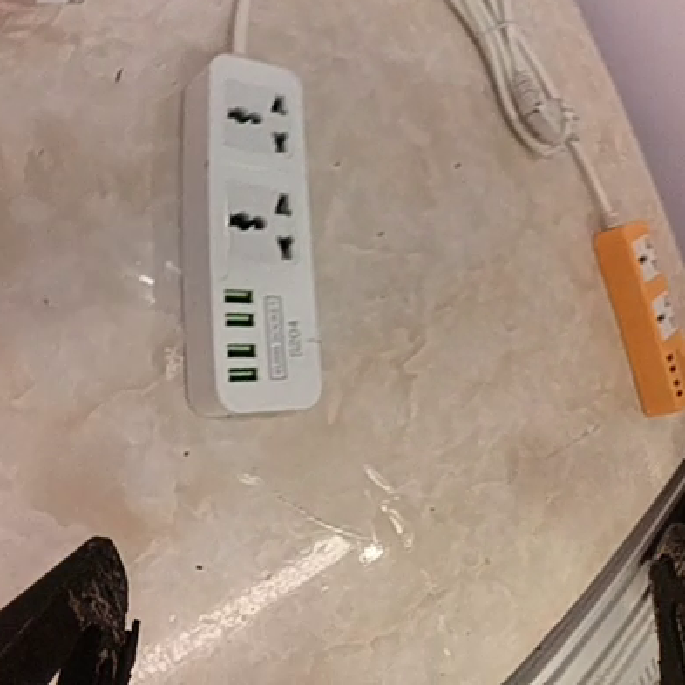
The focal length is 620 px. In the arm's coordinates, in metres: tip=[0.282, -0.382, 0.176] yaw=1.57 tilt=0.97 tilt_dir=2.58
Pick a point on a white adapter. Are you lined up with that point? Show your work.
White adapter: pixel (251, 335)
Going straight down, the gripper lands at: (128, 503)
Error right in the picture ≈ 0.039 m
Error up in the picture ≈ 0.070 m
Picture right, in the arm's axes = (cos(yaw), sin(yaw)) = (cos(1.57), sin(1.57)) = (0.001, 1.000)
Picture up, in the arm's axes = (-sin(yaw), cos(yaw)) = (-1.000, 0.001)
Move = error right * picture right + error up * picture up = 0.039 * (0.001, 1.000) + 0.070 * (-1.000, 0.001) = (-0.070, 0.039) m
Target = tip + move = (0.282, -0.382) + (-0.070, 0.039) = (0.212, -0.343) m
Length of the move = sqrt((-0.070)^2 + 0.039^2) = 0.080 m
Lined up (within 0.02 m)? 0.080 >= 0.02, so no
